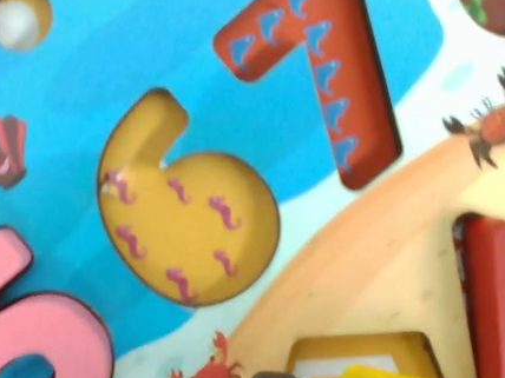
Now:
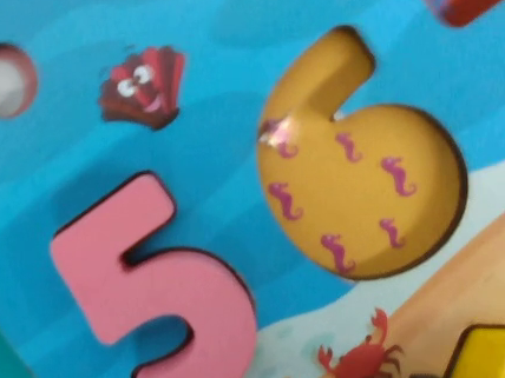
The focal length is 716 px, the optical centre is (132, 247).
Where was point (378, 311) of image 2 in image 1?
[218, 333]
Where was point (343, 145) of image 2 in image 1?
[175, 189]
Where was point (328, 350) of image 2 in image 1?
[179, 372]
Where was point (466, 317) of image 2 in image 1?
[294, 330]
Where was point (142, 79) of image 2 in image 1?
out of view
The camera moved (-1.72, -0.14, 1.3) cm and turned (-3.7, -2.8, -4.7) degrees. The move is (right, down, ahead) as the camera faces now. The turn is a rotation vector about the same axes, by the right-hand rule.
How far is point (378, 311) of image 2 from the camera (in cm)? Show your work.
In image 1: (218, 333)
Lens distortion: small
With the camera's turn undone = (218, 333) rotated by (3.7, 2.8, 4.7) degrees = (248, 295)
Parallax in x = 248 - 378 = -130 px
Pixels from centre = 248 - 132 = 116 px
Depth = (focal length * move right - pixels from centre * move ahead) / parallax = (716 * (-1.72) - 116 * 1.3) / (-130) = (-1231.52 - 150.8) / (-130) = -1382.32 / (-130) = 10.6 cm
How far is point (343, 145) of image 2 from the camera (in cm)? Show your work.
In image 1: (175, 189)
Lens distortion: small
With the camera's turn undone = (175, 189) rotated by (3.7, 2.8, 4.7) degrees = (217, 147)
Parallax in x = 217 - 343 = -126 px
Pixels from centre = 217 - 132 = 85 px
Depth = (focal length * move right - pixels from centre * move ahead) / parallax = (716 * (-1.72) - 85 * 1.3) / (-126) = (-1231.52 - 110.5) / (-126) = -1342.02 / (-126) = 10.7 cm
